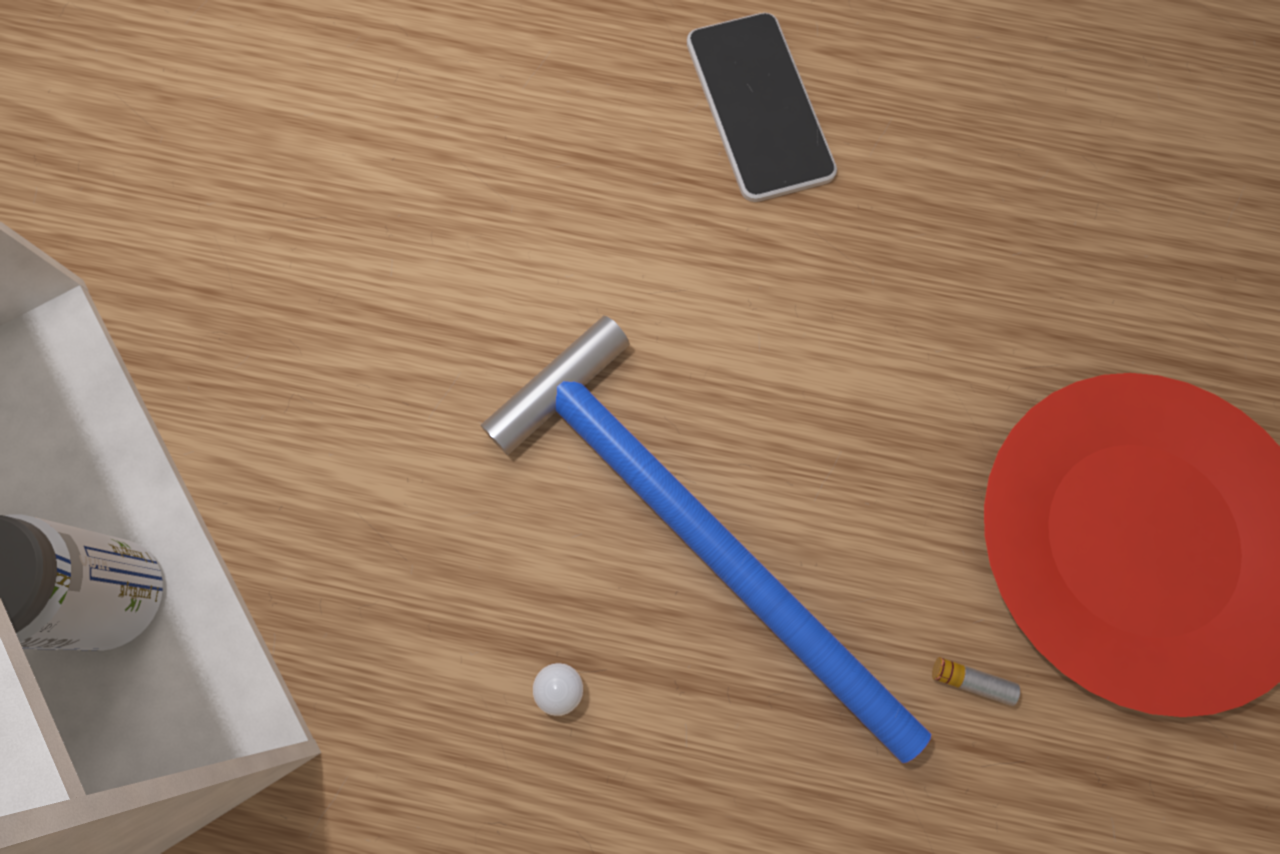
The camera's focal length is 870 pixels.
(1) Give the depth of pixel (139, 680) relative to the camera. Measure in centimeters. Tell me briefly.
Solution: Pixel (139, 680) sits about 53 cm away.
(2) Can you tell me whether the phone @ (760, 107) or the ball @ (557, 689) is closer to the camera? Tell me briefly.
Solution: Looks like the ball.
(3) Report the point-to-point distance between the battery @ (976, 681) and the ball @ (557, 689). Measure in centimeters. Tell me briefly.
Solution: Roughly 25 cm.
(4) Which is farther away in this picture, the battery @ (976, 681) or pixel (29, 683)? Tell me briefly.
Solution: It would be the battery @ (976, 681).
